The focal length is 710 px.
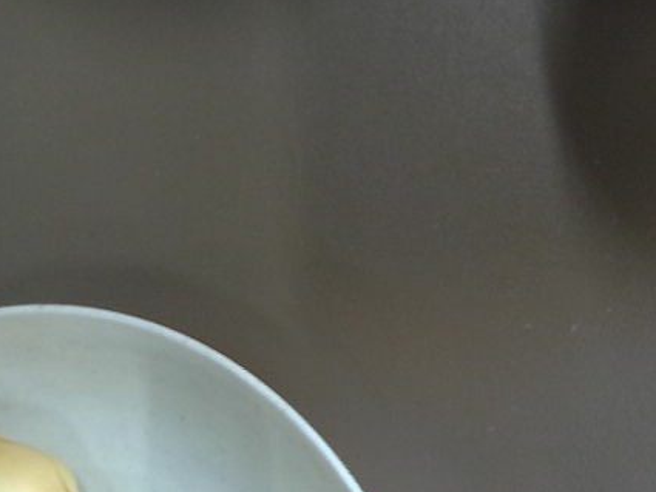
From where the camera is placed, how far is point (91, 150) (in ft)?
0.728

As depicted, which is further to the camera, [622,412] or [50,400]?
[50,400]

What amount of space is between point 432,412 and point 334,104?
8.9cm

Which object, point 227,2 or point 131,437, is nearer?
point 131,437

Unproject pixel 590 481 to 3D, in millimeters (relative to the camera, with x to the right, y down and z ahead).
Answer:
(64, 58, 173)

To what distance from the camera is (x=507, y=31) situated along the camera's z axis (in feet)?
0.629

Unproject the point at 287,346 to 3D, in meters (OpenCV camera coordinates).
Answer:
(-0.011, 0.027, 0.198)

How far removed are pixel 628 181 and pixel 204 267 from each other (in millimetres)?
118

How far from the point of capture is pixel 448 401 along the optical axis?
0.184 m

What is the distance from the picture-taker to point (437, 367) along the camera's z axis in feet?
0.610

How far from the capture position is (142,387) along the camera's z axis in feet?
0.633

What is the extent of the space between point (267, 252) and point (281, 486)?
0.203 ft

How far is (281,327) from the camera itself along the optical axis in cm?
19.9

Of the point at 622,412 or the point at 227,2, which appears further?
the point at 227,2

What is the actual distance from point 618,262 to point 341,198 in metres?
0.075

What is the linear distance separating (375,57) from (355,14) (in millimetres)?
15

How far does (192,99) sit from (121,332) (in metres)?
0.072

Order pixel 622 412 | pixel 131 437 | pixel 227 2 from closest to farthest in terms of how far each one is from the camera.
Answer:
1. pixel 622 412
2. pixel 131 437
3. pixel 227 2

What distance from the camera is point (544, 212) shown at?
0.602 ft

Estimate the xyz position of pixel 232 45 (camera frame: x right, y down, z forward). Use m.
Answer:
(-0.029, -0.060, 0.214)

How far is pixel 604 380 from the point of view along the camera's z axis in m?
0.175

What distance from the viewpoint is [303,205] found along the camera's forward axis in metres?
0.201

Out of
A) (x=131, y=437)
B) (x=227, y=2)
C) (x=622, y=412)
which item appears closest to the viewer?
(x=622, y=412)
